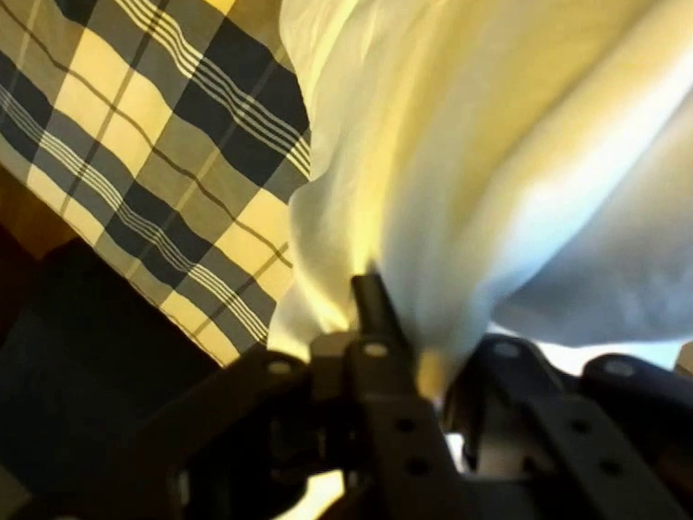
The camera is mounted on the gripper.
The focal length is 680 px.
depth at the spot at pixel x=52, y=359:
1664 mm.
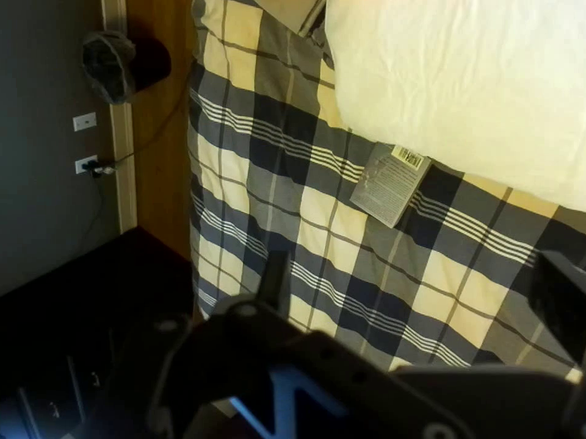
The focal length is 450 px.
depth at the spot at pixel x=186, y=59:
1908 mm.
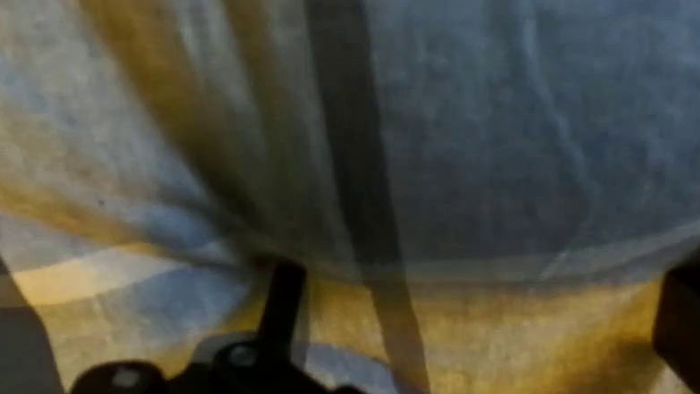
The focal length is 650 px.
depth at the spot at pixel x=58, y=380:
157 mm.
